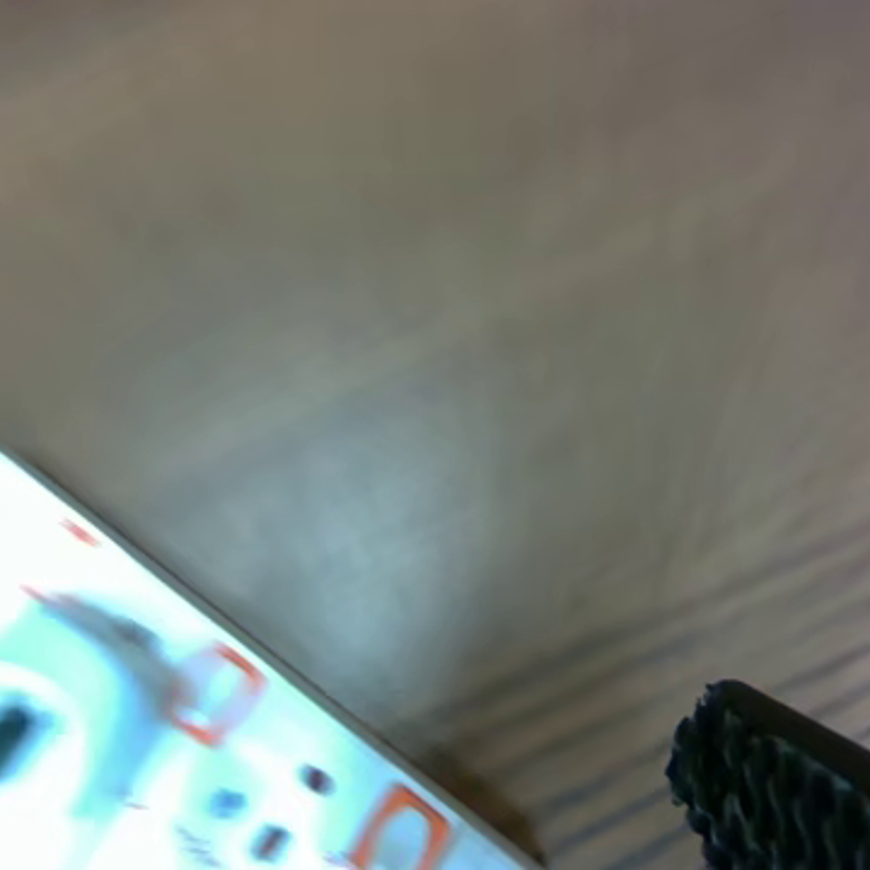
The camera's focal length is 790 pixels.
Operator: To get the tool pointing straight at the phone at (x=184, y=762), which way do I go and by how much? No need to be exact. Answer in a sentence.
Robot: I'd say 3 centimetres to the left and 7 centimetres down.
Operator: How much approach distance remains between the fingertips and the phone at (x=184, y=762)? No need to be exact. Tell me briefly.
Robot: Still 6 centimetres.
